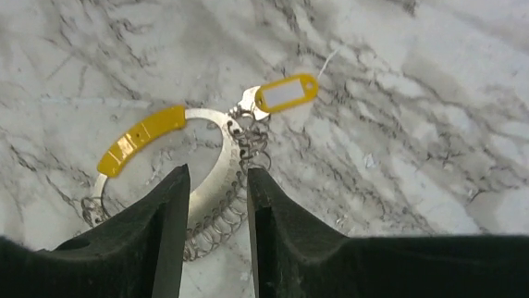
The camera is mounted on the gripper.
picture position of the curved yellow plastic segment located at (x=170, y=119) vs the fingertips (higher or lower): higher
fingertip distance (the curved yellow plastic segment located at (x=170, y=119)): 6 inches
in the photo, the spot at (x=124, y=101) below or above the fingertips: above
